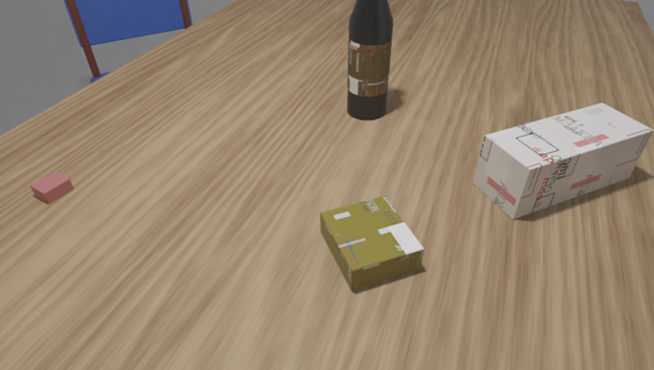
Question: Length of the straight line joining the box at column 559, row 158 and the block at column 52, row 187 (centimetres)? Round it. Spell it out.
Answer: fifty-seven centimetres

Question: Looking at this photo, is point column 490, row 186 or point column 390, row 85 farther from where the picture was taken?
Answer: point column 390, row 85

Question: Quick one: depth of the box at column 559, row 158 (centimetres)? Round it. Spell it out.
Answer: forty-seven centimetres

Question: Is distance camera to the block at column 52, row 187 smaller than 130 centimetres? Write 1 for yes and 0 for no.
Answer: 1

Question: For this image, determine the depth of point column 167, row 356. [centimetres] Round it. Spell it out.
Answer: thirty-eight centimetres

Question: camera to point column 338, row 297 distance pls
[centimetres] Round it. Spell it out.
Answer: forty-two centimetres

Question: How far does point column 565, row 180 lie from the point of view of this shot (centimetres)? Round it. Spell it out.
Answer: fifty centimetres

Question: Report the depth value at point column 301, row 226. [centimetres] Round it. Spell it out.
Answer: fifty centimetres

